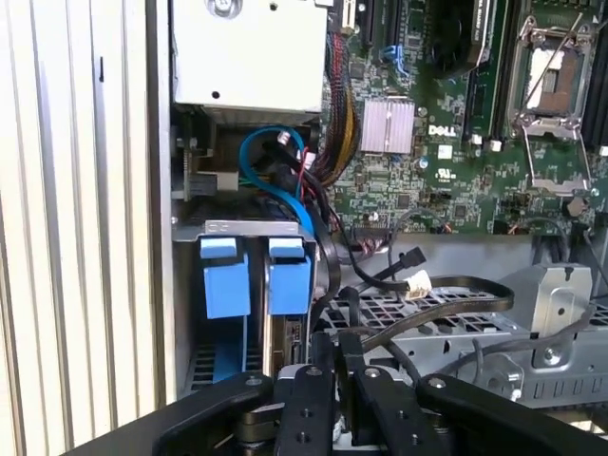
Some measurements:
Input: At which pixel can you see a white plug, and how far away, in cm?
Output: (415, 281), 22.0 cm
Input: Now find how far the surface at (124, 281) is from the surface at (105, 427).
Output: approx. 14.5 cm
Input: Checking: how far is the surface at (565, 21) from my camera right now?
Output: approx. 32.5 cm
